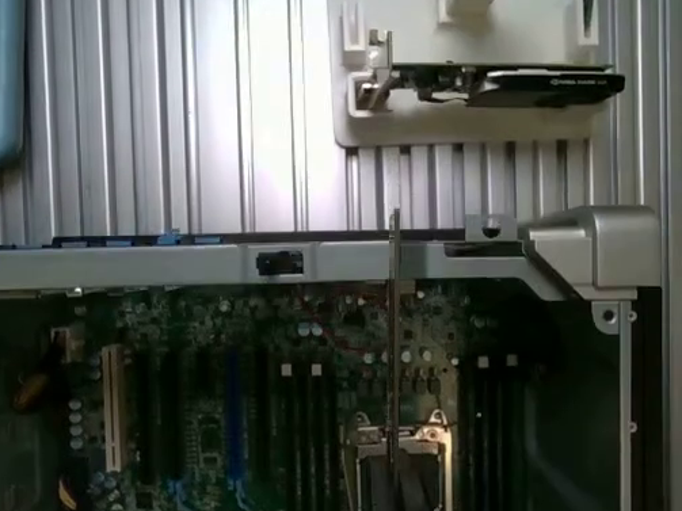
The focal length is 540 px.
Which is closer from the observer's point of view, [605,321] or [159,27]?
[605,321]

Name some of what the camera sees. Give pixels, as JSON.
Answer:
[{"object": "ram", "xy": [392, 334]}]

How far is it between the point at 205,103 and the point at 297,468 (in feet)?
0.900

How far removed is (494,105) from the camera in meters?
0.366

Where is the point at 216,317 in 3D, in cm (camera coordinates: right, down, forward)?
(-8.9, 4.5, 38.3)

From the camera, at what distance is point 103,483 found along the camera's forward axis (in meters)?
0.374

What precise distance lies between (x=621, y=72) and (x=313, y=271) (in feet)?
1.064

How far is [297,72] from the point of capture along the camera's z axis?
40.3cm

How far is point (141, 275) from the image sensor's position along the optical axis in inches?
9.02

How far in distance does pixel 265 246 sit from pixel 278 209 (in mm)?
169

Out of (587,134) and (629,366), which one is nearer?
(629,366)

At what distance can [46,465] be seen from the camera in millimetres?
357

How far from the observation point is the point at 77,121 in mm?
394

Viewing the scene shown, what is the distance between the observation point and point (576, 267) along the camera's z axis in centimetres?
23.7

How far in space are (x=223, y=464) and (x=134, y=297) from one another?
0.136 metres

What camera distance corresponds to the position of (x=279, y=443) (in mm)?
380

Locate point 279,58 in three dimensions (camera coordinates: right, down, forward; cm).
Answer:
(-4.5, -14.5, 40.3)

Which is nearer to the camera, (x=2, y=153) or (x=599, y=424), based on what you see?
(x=599, y=424)
